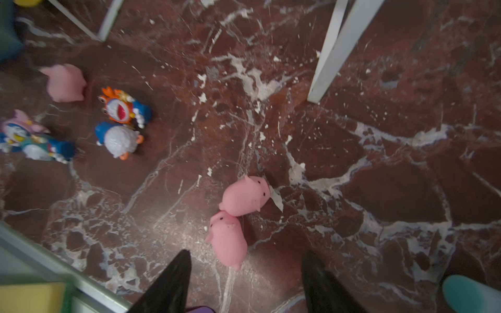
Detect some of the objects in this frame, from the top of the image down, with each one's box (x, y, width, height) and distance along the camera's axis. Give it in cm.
- white metal frame: [307, 0, 77, 103]; 11.5 cm
- white metal frame: [48, 0, 76, 42]; 24.0 cm
- pink pig toy: [40, 64, 47, 38]; 20.7 cm
- orange and blue toy: [98, 86, 53, 43]; 19.2 cm
- blue and white toy: [95, 122, 49, 38]; 18.3 cm
- blue and white toy: [20, 134, 55, 30]; 19.4 cm
- pink pig toy: [219, 176, 51, 40]; 16.0 cm
- pink pig toy: [205, 211, 42, 59]; 15.6 cm

